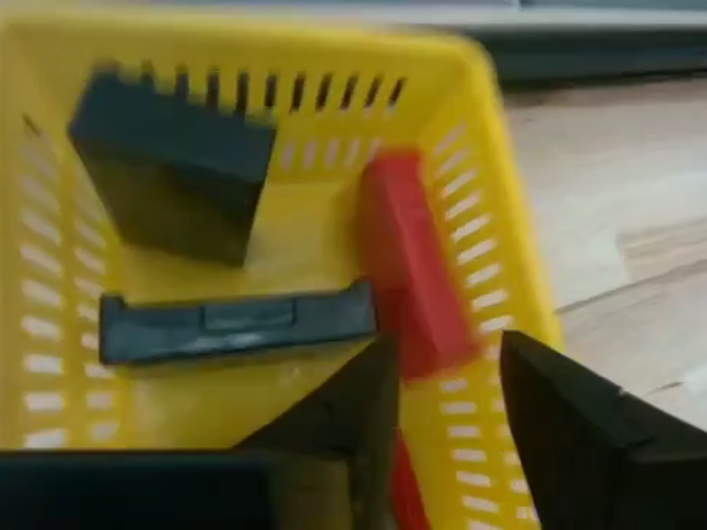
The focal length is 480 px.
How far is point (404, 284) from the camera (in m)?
0.131
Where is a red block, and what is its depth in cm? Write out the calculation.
Position in the image: (420, 315)
Opposite edges: (375, 158), (439, 369)
Apparent size = sqrt((439 - 375)^2 + (369 - 158)^2) = 220 px
Real size ≈ 6.2 cm
Depth = focal length * real size / apparent size = 480 * 6.2 / 220 = 13.5 cm
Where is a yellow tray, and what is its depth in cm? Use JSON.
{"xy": [44, 252], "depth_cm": 9.7}
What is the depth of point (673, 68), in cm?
25.3
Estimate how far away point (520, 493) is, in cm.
11.9
